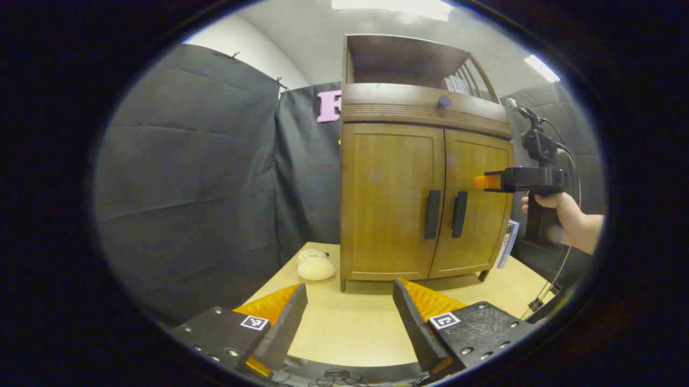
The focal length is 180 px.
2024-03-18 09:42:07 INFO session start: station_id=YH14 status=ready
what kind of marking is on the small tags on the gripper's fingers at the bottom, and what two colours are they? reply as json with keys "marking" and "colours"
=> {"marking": "square fiducial-style pattern", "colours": ["black", "white"]}
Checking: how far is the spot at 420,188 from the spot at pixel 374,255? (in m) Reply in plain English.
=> As the crow flies, the spot at 420,188 to the spot at pixel 374,255 is 0.253 meters.
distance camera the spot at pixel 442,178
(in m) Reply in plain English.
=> The spot at pixel 442,178 lies at roughly 0.408 meters from the camera.
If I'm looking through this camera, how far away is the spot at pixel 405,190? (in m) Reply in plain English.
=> The spot at pixel 405,190 lies at roughly 0.431 meters from the camera.
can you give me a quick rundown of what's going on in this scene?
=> a brown wooden cabinet with two closed doors stands on a pale wooden surface, with dark curtains hung around it. a gripper with black and orange fingers reaches in from the bottom, and on the right a hand holds another black device with an orange tip. there's also a soft-looking pale yellow thing to the left of the cabinet and a pink letter f up on the curtain.
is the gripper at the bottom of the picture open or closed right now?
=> it's open, with a clear gap between the two fingers.
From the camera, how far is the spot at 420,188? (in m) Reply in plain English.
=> The distance from the camera to the spot at 420,188 comes out to 0.424 meters.
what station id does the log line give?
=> the station id in the log is YH14.
